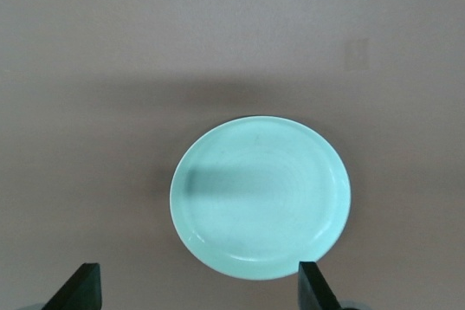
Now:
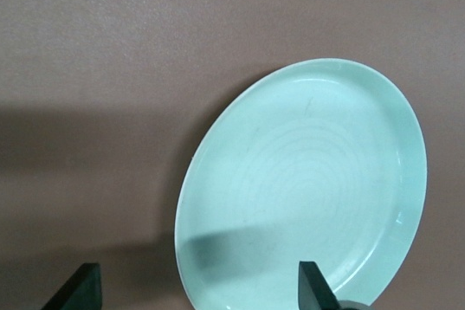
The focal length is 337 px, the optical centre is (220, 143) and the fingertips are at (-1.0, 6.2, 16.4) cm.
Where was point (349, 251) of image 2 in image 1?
[298, 231]
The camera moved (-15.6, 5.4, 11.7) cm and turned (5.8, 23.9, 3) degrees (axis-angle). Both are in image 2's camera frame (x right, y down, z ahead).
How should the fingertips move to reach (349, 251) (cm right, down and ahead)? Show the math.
Same point in image 1: (298, 231)
Lens distortion: small
Corrected for the turn = (298, 231) rotated by (-5.8, -23.9, -3) degrees = (161, 267)
Parallax in x = 161 − 349 = -188 px
Pixels from centre = 161 − 220 = -59 px
Depth = (focal length × move right − pixels from centre × move ahead) ÷ parallax = (337 × (-15.6) − (-59) × 11.7) ÷ (-188) = (-5257.2 − (-690.3)) ÷ (-188) = -4566.9 ÷ (-188) = 24.3 cm
Right of the camera = (x − centre x) × depth ÷ focal length = (349 − 220) × 24.3 ÷ 337 = 9.3 cm
Down from the camera = (y − centre y) × depth ÷ focal length = (251 − 143) × 24.3 ÷ 337 = 7.8 cm
Offset = (right, down, depth) − fingertips = (9.3, 7.8, 24.3) − (-1.0, 6.2, 16.4) = (10.3, 1.6, 7.9) cm
Between the fingers? no
